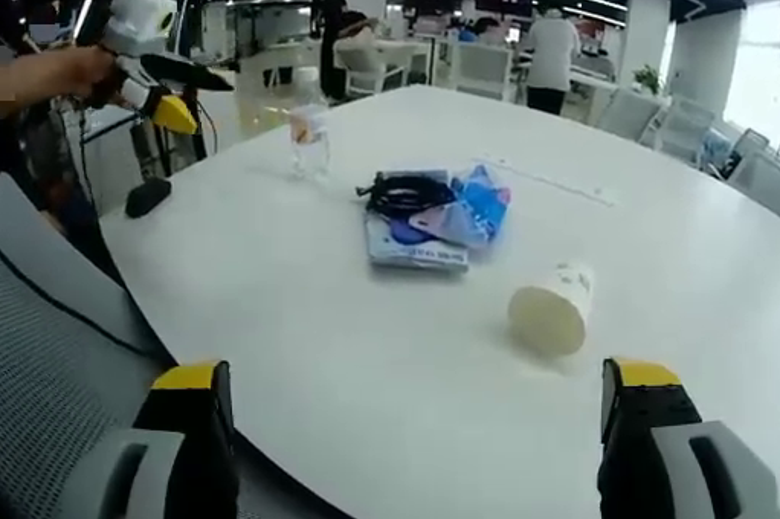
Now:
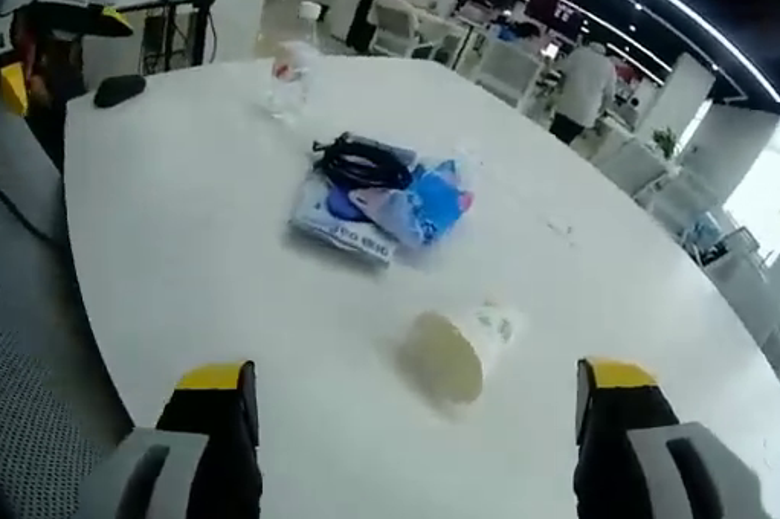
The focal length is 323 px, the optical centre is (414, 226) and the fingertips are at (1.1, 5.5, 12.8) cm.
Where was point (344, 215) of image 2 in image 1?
[411, 241]
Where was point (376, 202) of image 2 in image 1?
[437, 219]
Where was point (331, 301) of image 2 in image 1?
[434, 311]
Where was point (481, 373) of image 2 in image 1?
[582, 320]
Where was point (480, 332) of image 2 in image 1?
[569, 288]
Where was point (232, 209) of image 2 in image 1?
[312, 267]
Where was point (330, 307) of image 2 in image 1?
[434, 316]
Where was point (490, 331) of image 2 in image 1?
[574, 286]
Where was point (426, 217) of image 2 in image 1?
[481, 219]
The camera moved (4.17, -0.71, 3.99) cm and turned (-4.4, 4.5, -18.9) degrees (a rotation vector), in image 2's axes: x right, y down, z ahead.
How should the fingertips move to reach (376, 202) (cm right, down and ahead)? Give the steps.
In image 1: (437, 219)
Lens distortion: small
Without the rotation = (437, 219) rotated by (4.4, -4.5, 18.9) degrees = (417, 198)
Shift in x = 417 - 376 = 41 px
Pixels from centre = 417 - 414 = 3 px
Depth = (focal length * move right - pixels from centre * move ahead) / shift = (323 * 4.17 - 3 * 3.99) / 41 = (1346.91 - 11.97) / 41 = 1334.94 / 41 = 32.6 cm
Right of the camera = (x - centre x) * depth / focal length = (376 - 414) * 32.6 / 323 = -3.8 cm
Down from the camera = (y - centre y) * depth / focal length = (202 - 226) * 32.6 / 323 = -2.4 cm
From the fingertips = (right, down, depth) - fingertips = (-3.8, -2.4, 32.6) - (1.1, 5.5, 12.8) = (-4.9, -7.9, 19.8) cm
Between the fingers? no
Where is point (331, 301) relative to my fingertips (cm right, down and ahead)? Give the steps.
In image 1: (434, 311)
Lens distortion: small
Without the rotation = (434, 311) rotated by (4.4, -4.5, 18.9) degrees = (385, 283)
Shift in x = 385 - 331 = 54 px
Pixels from centre = 385 - 414 = -29 px
Depth = (focal length * move right - pixels from centre * move ahead) / shift = (323 * 4.17 - (-29) * 3.99) / 54 = (1346.91 - (-115.71)) / 54 = 1462.62 / 54 = 27.1 cm
Right of the camera ~ -7.2 cm
Down from the camera ~ 6.6 cm
From the fingertips = (right, down, depth) - fingertips = (-7.2, 6.6, 27.1) - (1.1, 5.5, 12.8) = (-8.3, 1.1, 14.3) cm
Between the fingers? no
